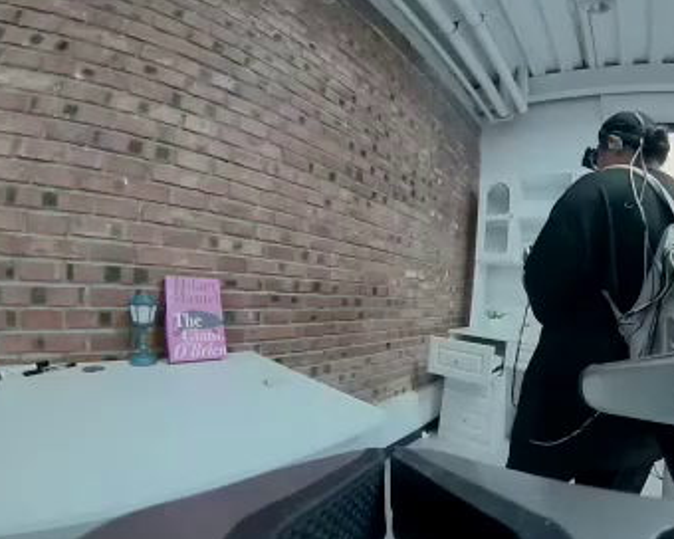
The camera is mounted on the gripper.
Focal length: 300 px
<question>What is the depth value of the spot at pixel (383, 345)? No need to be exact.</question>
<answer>1.5 metres</answer>
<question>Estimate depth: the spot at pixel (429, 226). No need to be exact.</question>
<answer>1.8 metres</answer>
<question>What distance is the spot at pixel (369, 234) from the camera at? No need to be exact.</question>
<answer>1.4 metres</answer>
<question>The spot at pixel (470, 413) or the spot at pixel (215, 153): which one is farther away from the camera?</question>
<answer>The spot at pixel (470, 413)</answer>
